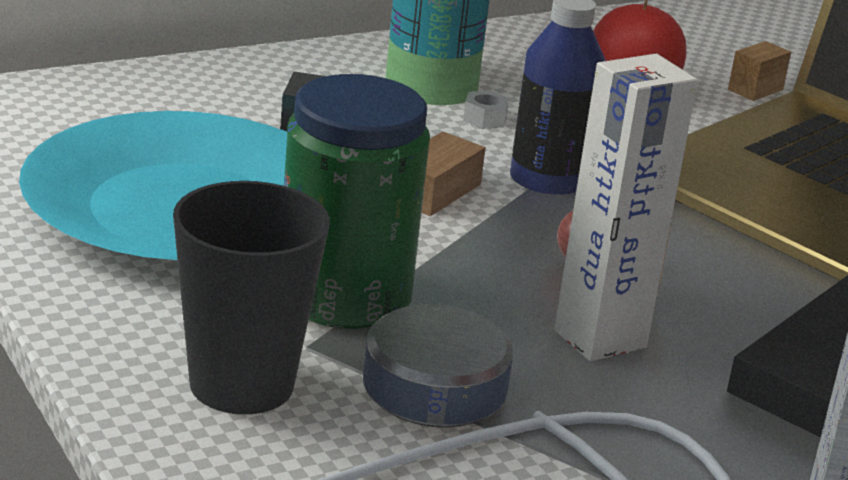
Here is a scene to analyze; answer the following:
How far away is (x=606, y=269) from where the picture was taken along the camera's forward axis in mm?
1030

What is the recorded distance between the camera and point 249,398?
3.199 feet

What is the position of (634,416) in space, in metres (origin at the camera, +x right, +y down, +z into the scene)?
(0.122, 0.102, 1.004)

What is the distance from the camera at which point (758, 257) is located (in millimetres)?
1203

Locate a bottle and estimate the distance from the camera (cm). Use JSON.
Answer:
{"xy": [556, 100], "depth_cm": 122.0}

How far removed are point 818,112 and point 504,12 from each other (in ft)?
1.110

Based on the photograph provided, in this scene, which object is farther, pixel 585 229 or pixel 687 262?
pixel 687 262

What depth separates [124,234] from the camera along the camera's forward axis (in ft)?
3.737

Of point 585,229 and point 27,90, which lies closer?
point 585,229

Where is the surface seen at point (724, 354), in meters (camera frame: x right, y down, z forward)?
(0.188, 0.072, 1.086)

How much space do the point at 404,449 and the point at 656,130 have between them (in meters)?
0.232

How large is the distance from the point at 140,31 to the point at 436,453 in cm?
61.0

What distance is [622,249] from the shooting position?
102.9 cm

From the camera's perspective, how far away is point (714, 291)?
3.789 ft

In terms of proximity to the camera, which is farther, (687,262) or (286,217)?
(687,262)

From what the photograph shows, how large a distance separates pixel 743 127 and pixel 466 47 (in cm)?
22.6

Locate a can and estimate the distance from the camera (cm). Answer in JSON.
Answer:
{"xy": [437, 365], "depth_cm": 97.7}

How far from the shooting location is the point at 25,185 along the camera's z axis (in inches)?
45.03

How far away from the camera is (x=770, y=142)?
4.402 feet
